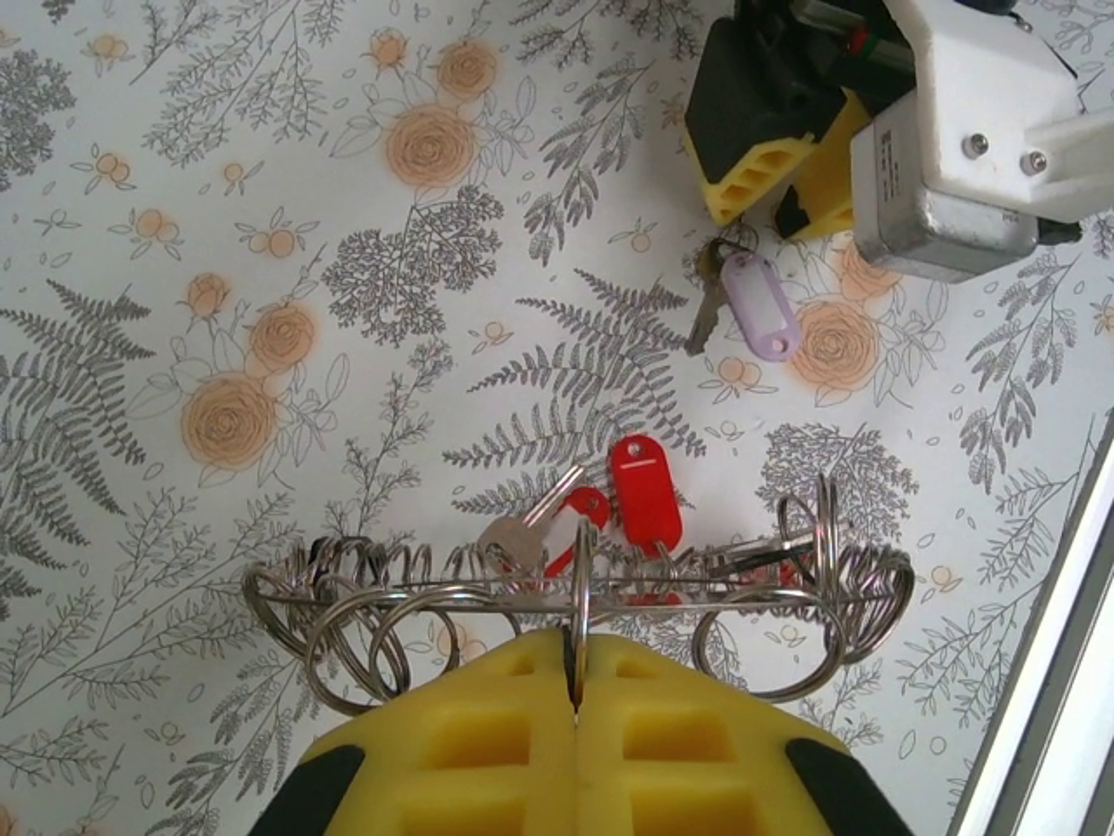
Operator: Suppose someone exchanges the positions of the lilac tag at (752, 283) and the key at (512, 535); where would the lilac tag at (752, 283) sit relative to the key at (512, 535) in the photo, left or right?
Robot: left
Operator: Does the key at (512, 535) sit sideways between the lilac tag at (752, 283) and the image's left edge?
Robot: yes
